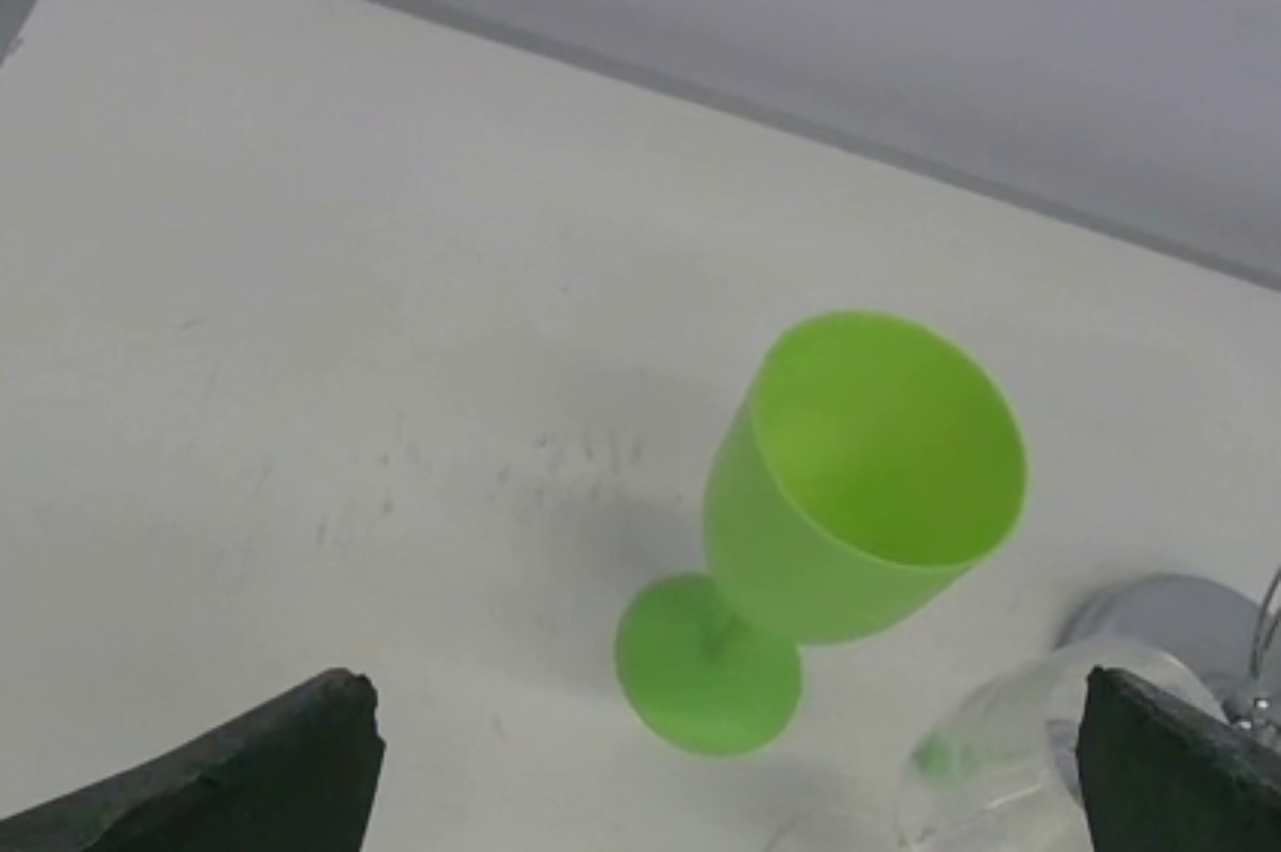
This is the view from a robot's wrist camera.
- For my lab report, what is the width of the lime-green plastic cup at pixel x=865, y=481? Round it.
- about 3 inches
